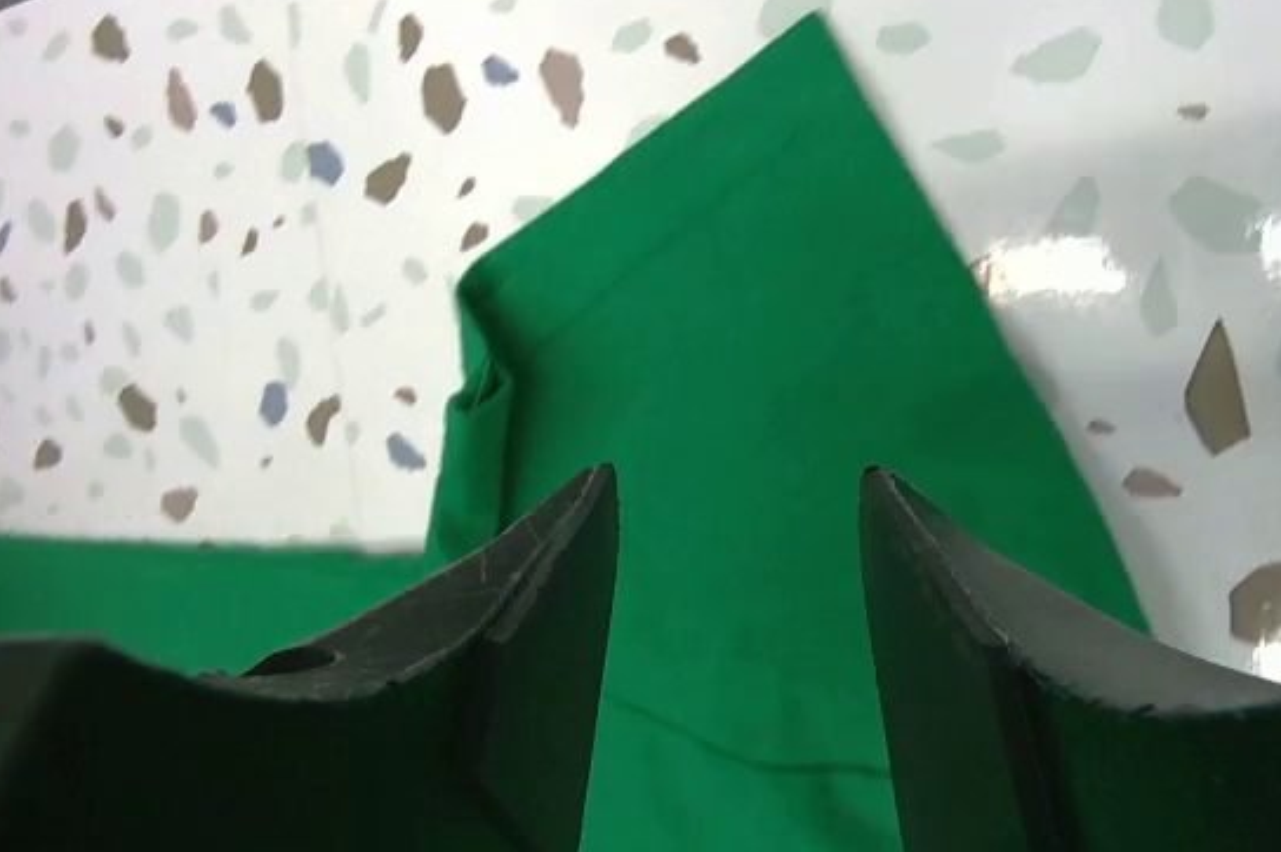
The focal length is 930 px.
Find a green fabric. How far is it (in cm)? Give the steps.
Pixel: (742, 318)
Edges: (547, 213), (899, 844)
Size in the image = sqrt((899 - 547)^2 + (844 - 213)^2) = 723 px
Actual size: about 18.6 cm
Distance = focal length * actual size / size in the image = 930 * 18.6 / 723 = 23.9 cm
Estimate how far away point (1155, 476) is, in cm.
19.6
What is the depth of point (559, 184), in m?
0.247
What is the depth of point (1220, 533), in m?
0.192
